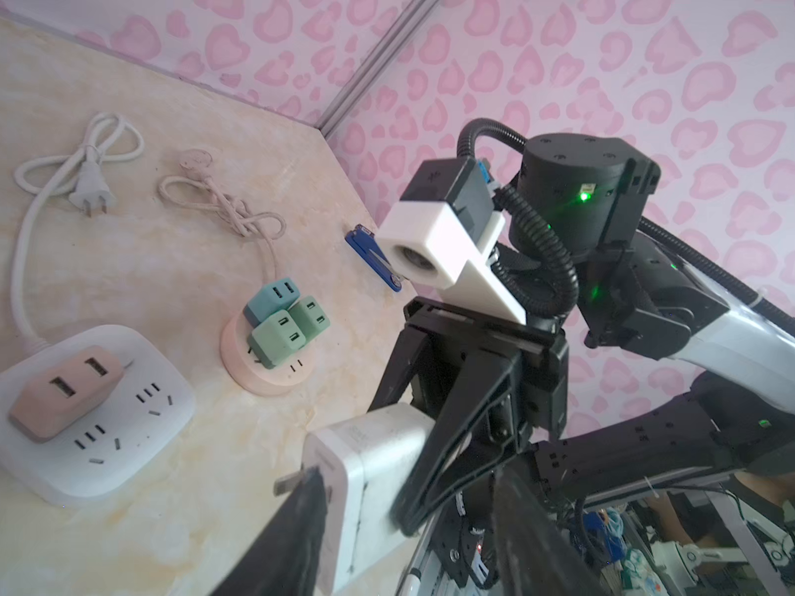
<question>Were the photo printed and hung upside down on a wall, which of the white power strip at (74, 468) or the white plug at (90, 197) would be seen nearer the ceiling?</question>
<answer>the white power strip</answer>
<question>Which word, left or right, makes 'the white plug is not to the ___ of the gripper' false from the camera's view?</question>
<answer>left</answer>
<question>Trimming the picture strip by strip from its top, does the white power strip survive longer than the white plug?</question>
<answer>yes</answer>
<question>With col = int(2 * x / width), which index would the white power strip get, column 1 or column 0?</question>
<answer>column 0</answer>
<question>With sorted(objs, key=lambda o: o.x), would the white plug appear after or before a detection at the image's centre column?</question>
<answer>before</answer>
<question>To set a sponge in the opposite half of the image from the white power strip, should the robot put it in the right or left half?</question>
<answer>right</answer>
